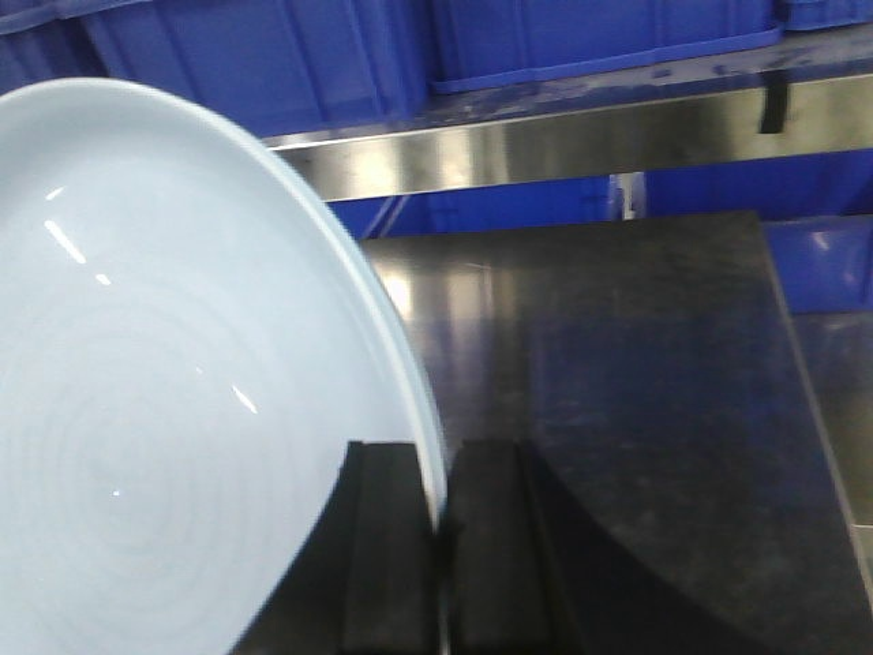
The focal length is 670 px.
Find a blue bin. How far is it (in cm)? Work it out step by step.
Pixel: (495, 41)
Edges: (439, 46), (756, 46)
Size in the image = 756 - 439 = 317 px
True size ≈ 31.1 cm
Depth = focal length · true size / size in the image = 670 · 31.1 / 317 = 65.7 cm
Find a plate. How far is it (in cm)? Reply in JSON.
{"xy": [201, 335], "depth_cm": 16.1}
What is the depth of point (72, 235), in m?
0.165
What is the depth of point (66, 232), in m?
0.165
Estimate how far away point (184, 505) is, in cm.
16.3
